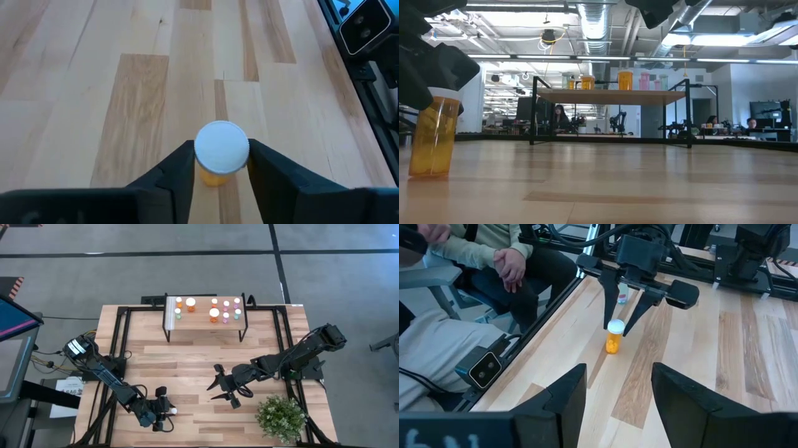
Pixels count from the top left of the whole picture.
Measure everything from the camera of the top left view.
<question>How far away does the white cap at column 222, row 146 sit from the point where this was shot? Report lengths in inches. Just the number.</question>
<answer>3.7</answer>
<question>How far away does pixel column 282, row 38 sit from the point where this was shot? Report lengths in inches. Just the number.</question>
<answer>8.8</answer>
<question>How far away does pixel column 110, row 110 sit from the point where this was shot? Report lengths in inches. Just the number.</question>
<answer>6.6</answer>
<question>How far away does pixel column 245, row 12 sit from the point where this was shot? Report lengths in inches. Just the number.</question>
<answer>9.4</answer>
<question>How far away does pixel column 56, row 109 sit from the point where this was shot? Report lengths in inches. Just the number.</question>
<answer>6.4</answer>
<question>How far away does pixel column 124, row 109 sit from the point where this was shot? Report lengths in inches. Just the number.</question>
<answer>6.6</answer>
